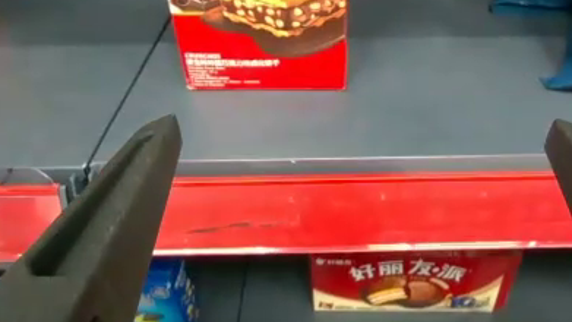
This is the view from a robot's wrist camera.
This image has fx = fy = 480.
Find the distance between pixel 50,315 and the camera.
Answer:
Approximately 2.8 in.
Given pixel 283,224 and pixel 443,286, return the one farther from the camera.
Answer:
Pixel 443,286.
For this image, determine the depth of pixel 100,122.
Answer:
Approximately 12.0 in.
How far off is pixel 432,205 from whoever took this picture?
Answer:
Approximately 10.0 in.
